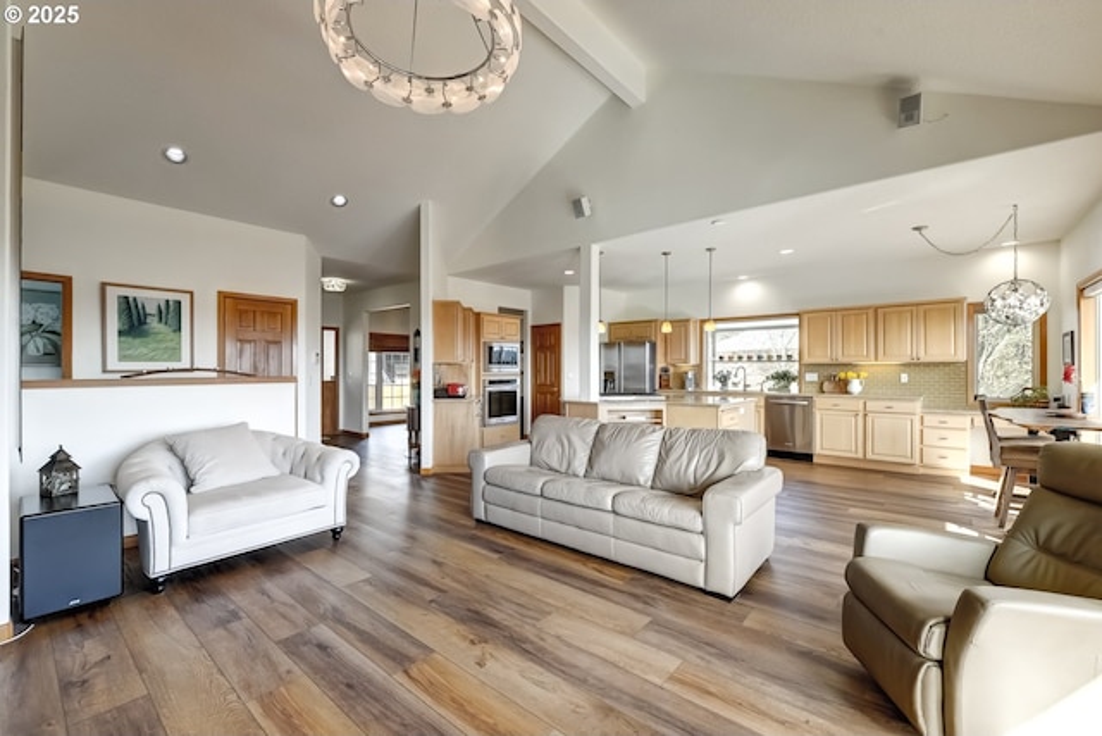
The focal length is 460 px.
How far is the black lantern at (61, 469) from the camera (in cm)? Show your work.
Edge pixels: (60, 446), (59, 497)
Actual span ≈ 28.5 cm
Apparent span = sqrt((60 - 59)^2 + (497 - 446)^2) = 51 px
Distance from the camera = focal length * actual span / apparent span = 460 * 28.5 / 51 = 257.1 cm
